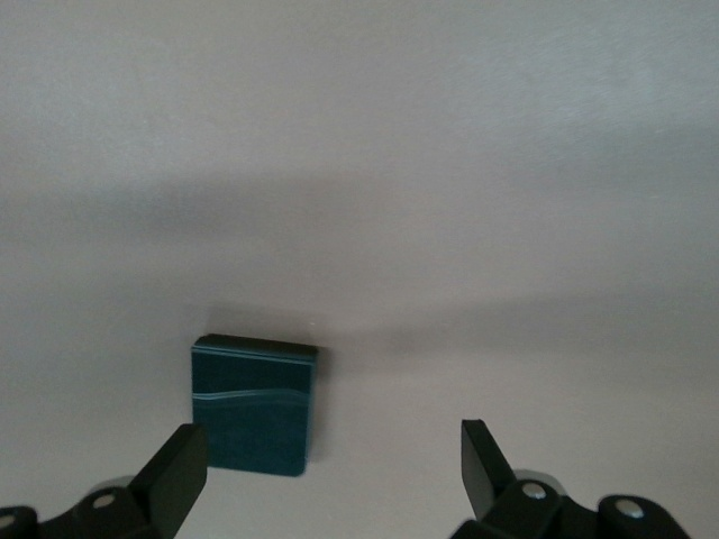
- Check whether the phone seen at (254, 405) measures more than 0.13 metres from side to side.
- nope
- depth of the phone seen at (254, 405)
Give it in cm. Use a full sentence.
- Seen from the camera, the phone seen at (254, 405) lies at a depth of 25.1 centimetres.
